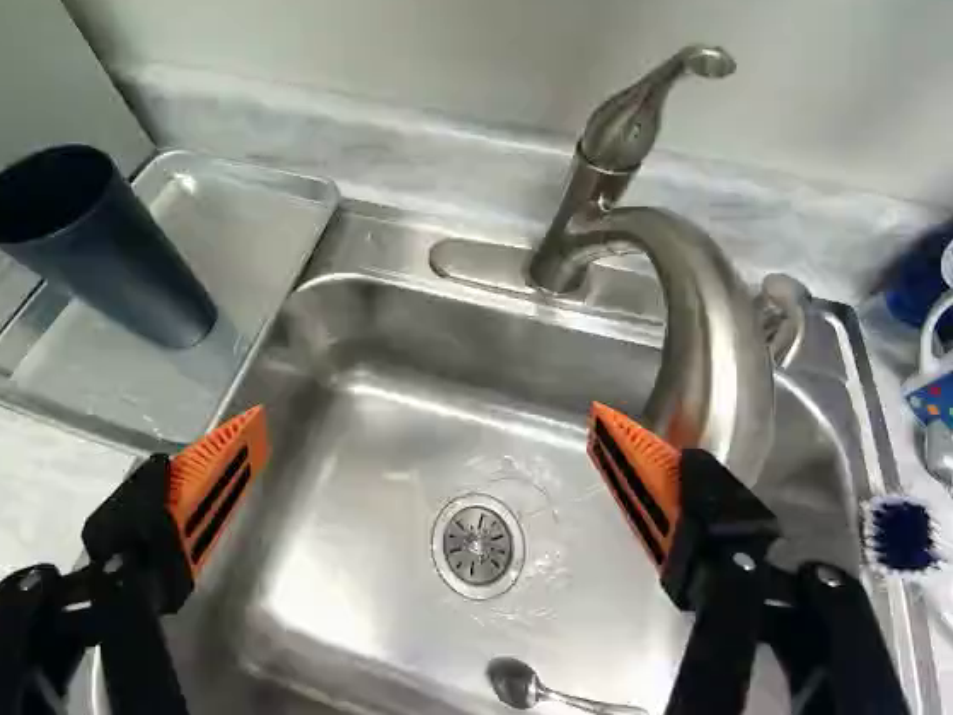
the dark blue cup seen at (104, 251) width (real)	8.2 cm
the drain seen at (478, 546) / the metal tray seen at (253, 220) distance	46.9 cm
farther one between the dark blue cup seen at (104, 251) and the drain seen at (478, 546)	the drain
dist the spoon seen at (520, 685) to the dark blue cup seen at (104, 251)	55.5 cm
